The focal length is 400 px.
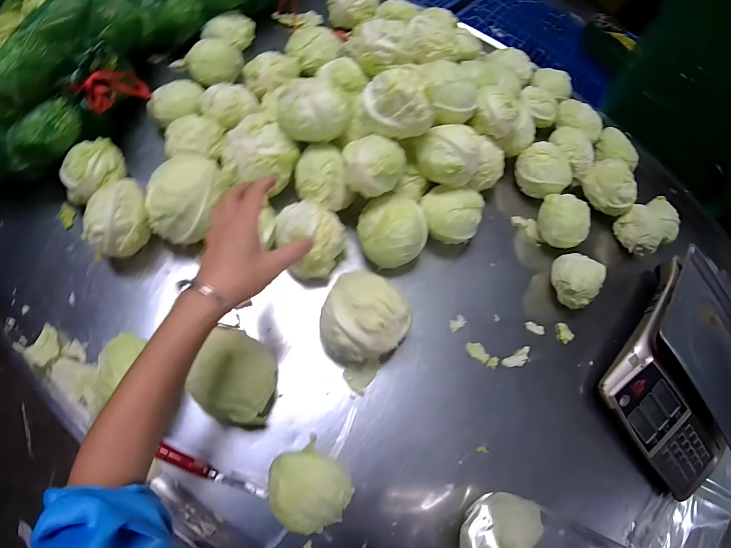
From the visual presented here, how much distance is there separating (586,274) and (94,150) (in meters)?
0.77

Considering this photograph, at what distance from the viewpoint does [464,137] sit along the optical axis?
0.52 meters

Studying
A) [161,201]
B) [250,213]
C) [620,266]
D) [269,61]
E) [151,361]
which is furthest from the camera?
[620,266]

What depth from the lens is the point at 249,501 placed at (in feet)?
1.45

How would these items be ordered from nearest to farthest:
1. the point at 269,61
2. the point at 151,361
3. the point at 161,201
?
the point at 151,361 → the point at 161,201 → the point at 269,61

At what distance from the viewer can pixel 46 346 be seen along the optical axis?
1.491ft

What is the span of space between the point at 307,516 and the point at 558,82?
89.8cm

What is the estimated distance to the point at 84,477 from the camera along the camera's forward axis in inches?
8.63

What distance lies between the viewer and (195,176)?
18.88 inches

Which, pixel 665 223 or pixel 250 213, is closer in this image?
pixel 250 213

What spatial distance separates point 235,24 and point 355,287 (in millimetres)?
596

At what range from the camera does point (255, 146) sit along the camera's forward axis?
1.705 ft

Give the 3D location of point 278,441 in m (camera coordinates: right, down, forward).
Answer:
(-0.112, 0.221, 0.488)

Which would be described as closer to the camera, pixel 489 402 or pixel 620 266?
pixel 489 402

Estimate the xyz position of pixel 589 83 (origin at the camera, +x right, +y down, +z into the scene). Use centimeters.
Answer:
(132.1, -111.2, 188.3)

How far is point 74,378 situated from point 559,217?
784 mm

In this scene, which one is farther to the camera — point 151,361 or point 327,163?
point 327,163

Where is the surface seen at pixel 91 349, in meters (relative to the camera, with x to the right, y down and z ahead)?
(-0.399, 0.108, 0.480)

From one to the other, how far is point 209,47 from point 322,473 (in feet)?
2.31

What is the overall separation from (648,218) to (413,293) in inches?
19.92

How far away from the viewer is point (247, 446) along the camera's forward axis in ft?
1.58

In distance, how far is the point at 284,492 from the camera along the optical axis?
1.266 ft

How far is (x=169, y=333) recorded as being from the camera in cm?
28.4
